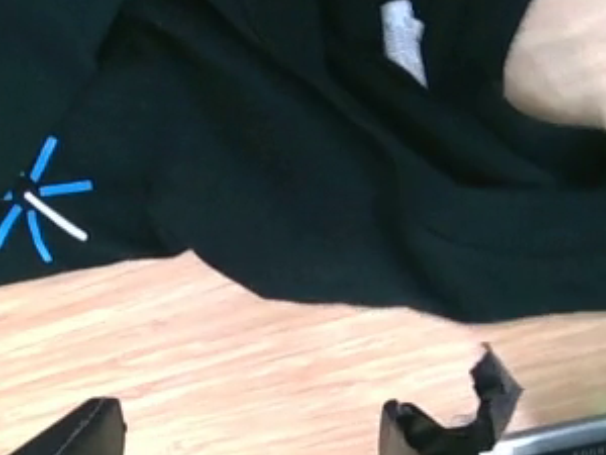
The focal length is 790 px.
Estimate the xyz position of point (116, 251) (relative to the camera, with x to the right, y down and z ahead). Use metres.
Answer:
(-0.069, 0.009, 0.290)

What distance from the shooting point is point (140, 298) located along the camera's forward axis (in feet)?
1.018

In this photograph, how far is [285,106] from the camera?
237 mm

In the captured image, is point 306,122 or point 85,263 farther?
point 85,263

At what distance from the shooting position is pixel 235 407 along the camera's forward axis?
1.081ft

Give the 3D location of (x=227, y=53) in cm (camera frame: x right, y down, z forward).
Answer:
(-2.2, -4.9, 23.2)

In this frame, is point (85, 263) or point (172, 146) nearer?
point (172, 146)

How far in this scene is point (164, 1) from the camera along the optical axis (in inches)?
9.03

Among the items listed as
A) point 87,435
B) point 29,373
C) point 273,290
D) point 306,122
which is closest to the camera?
point 87,435

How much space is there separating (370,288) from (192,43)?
0.095 m

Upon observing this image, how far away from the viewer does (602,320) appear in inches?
11.38

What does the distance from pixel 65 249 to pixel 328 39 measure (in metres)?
0.127

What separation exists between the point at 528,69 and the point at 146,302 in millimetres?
163

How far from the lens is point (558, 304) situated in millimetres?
265

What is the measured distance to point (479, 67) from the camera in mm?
250

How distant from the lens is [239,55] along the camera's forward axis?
0.232 meters

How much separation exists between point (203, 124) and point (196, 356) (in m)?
0.112

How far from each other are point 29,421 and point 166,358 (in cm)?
8.0

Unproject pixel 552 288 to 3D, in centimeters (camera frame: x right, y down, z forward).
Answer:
(8.0, 2.0, 25.9)

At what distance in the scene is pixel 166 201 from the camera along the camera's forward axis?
26.7 cm

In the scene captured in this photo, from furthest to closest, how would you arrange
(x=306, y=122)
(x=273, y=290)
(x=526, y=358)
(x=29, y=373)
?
(x=29, y=373) → (x=526, y=358) → (x=273, y=290) → (x=306, y=122)

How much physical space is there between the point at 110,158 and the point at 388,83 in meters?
0.097

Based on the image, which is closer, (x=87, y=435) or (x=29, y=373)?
(x=87, y=435)
